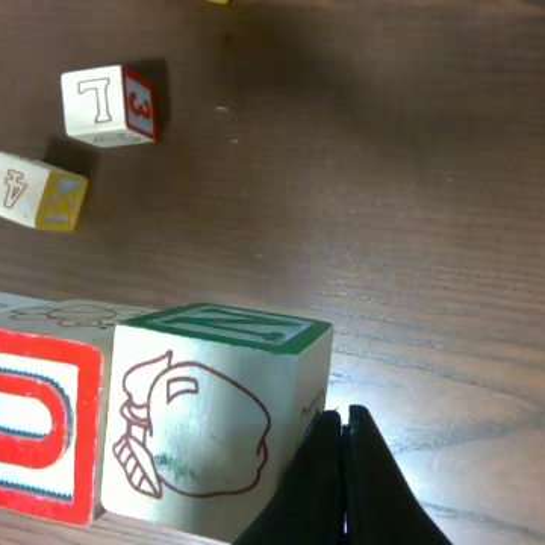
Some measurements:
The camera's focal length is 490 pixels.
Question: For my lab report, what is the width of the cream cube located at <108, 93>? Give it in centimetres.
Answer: 4.1 cm

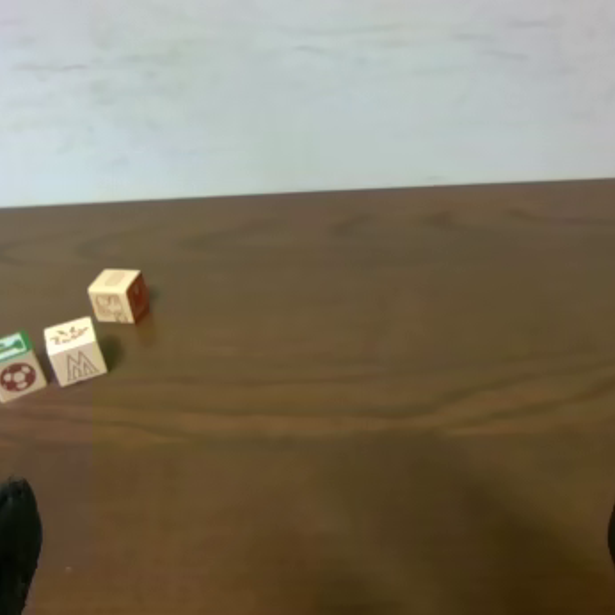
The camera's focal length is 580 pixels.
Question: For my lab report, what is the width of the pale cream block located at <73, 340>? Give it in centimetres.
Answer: 3.0 cm

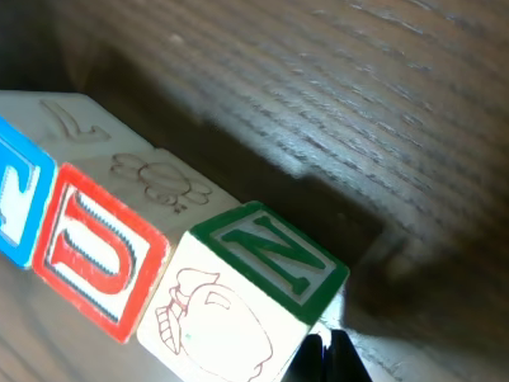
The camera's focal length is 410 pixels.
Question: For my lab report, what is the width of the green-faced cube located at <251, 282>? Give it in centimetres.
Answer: 2.9 cm

